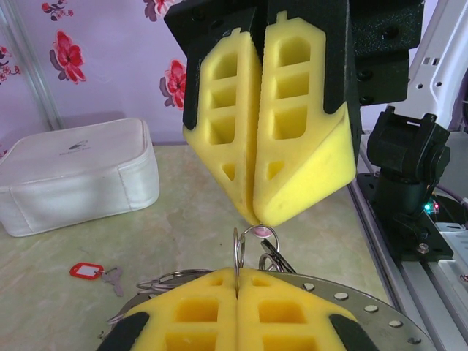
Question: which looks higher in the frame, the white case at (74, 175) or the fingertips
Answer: In the frame, the white case at (74, 175) appears higher than the fingertips.

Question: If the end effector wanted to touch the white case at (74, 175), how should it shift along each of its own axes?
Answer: It's 25.2 centimeters left, 14.1 centimeters down and 30.7 centimeters forward in the gripper's frame.

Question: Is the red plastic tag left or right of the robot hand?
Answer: Left!

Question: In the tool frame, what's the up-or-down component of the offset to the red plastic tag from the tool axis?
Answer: It's 22.4 centimeters down.

